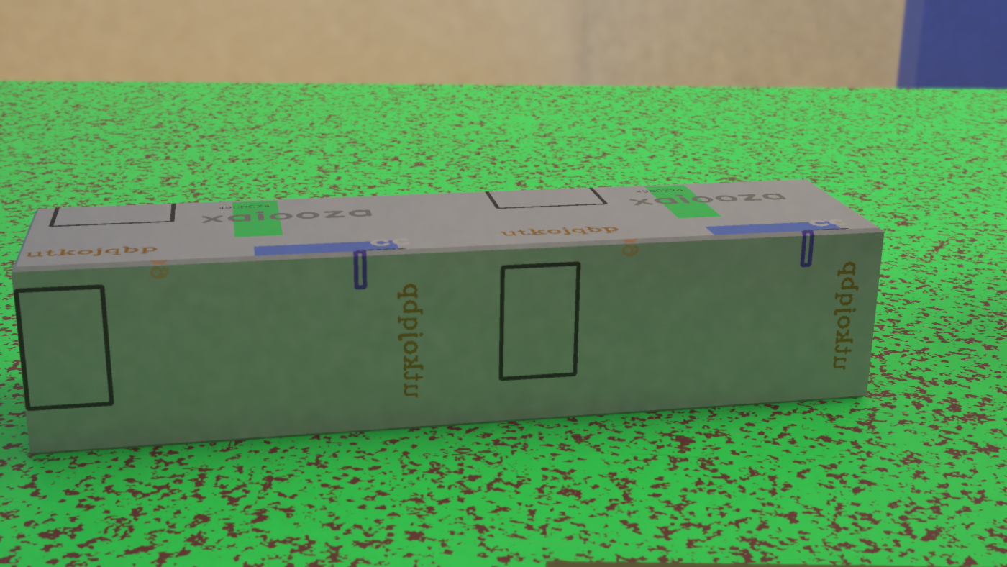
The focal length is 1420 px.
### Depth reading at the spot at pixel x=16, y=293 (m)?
0.271 metres.

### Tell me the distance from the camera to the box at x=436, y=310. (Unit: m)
0.288 metres.

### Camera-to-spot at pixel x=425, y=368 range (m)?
0.292 metres.

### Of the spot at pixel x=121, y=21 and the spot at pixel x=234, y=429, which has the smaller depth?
The spot at pixel x=234, y=429.

